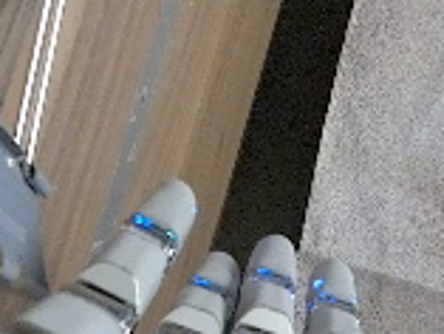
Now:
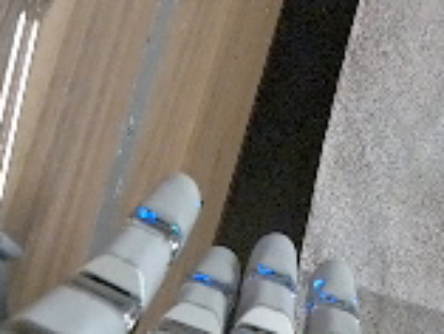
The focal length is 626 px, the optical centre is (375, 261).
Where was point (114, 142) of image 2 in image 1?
[128, 109]
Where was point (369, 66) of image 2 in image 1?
[366, 55]
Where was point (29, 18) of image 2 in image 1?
out of view
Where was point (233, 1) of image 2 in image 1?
out of view
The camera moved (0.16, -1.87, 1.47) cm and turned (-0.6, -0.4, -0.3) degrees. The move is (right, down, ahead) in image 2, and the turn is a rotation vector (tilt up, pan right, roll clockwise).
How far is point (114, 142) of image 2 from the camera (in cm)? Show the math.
In image 1: (128, 109)
Lens distortion: small, but non-square pixels can throw off triangulation
Estimated depth ≈ 24.1 cm
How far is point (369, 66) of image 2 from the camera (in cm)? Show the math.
In image 1: (366, 55)
Lens distortion: small, but non-square pixels can throw off triangulation
Estimated depth ≈ 47.6 cm
